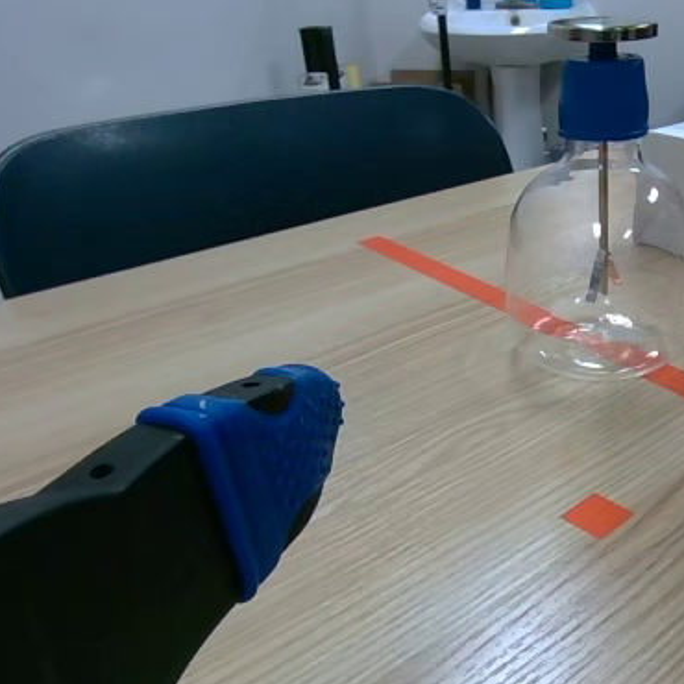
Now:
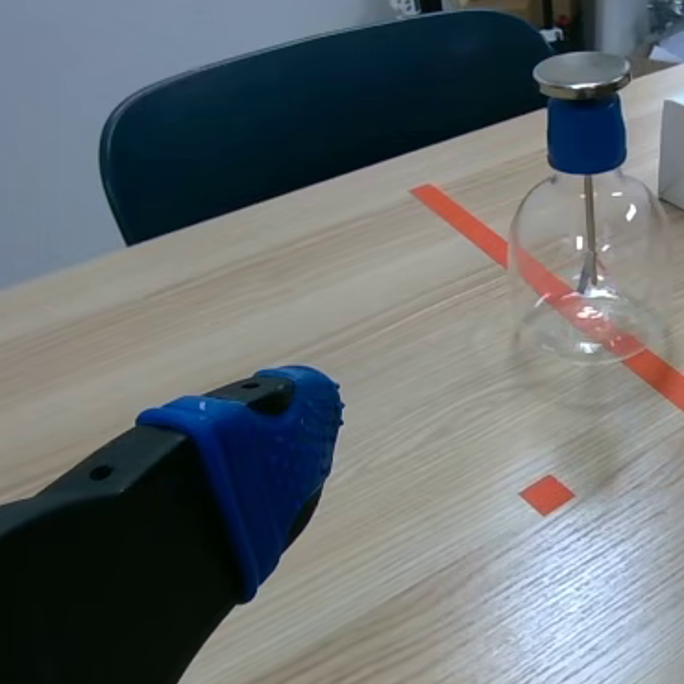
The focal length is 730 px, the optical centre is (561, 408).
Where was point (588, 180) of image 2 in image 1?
[604, 150]
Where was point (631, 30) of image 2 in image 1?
hidden
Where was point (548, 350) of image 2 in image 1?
[554, 371]
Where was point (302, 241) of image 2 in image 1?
[235, 286]
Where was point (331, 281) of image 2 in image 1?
[276, 321]
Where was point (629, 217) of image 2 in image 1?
[651, 199]
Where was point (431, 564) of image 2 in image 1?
[461, 609]
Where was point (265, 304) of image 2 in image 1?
[193, 343]
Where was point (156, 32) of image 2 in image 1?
hidden
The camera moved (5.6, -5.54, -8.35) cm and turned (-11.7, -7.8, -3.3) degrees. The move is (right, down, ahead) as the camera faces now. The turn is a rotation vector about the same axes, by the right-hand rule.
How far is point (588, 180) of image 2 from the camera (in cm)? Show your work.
Match in image 1: (604, 150)
Lens distortion: small
Corrected for the turn = (604, 150) rotated by (11.7, 7.8, 3.3) degrees = (737, -35)
Shift in y = -35 − 180 = -215 px
Pixels from centre = -35 − 408 = -443 px
Depth = (focal length × move down − pixels from centre × move ahead) / shift = (730 × (-5.54) − (-443) × (-8.35)) / (-215) = (-4044.2 − 3699.05) / (-215) = -7743.25 / (-215) = 36.0 cm
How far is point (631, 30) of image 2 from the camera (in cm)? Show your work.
Match in image 1: hidden, so can't triangulate
Depth ≈ 216.1 cm
